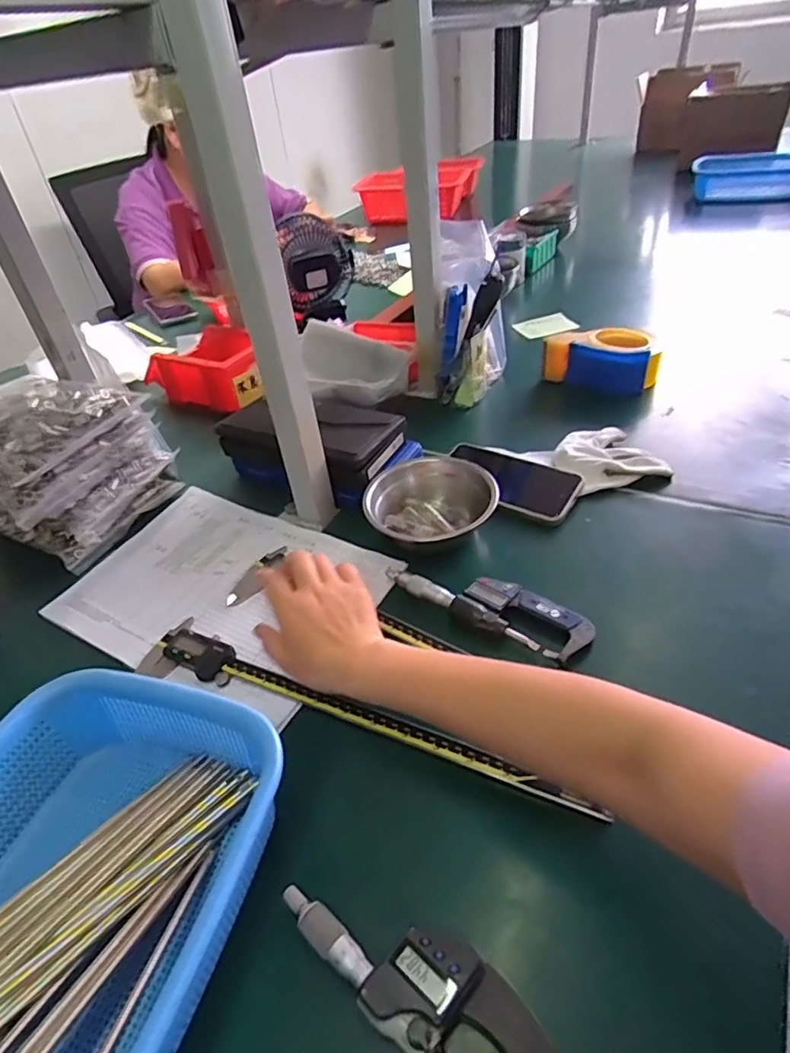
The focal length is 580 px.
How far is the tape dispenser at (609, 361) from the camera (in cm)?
79.9
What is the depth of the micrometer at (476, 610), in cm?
51.4
